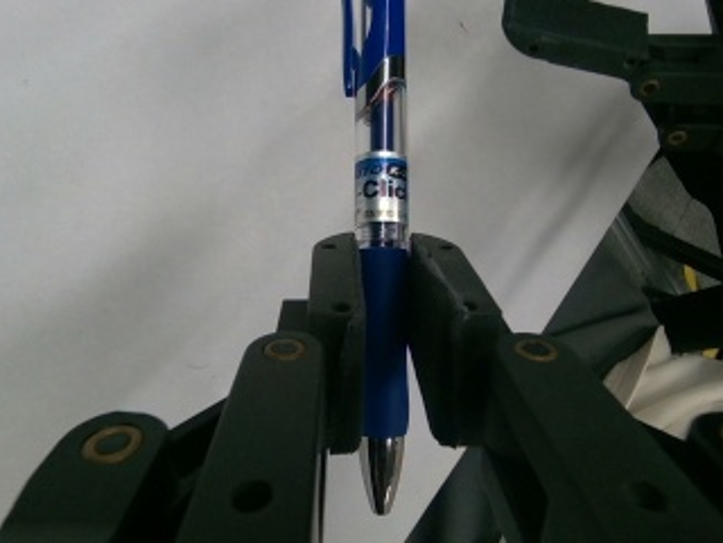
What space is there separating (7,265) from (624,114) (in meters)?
0.29

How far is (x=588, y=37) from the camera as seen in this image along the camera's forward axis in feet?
0.47

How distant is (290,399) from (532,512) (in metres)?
0.04

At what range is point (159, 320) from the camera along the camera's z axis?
0.14 metres

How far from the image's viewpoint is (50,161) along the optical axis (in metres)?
0.13

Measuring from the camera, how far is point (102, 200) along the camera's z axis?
0.449ft

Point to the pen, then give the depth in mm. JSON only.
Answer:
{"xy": [380, 170], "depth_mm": 101}

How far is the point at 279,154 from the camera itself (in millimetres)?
165

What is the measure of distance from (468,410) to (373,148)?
5.4cm

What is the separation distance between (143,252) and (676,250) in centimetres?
132.2

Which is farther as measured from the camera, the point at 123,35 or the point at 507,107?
the point at 507,107

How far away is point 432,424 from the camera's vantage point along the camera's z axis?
3.50 inches

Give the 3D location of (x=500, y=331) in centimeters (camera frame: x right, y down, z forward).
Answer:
(2.3, 1.0, 8.1)

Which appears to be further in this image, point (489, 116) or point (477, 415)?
point (489, 116)

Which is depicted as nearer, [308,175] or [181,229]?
[181,229]

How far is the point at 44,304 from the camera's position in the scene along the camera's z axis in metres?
0.13

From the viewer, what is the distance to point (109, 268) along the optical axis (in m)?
0.14

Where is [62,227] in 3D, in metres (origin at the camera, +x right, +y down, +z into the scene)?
(-0.082, -0.012, 0.131)
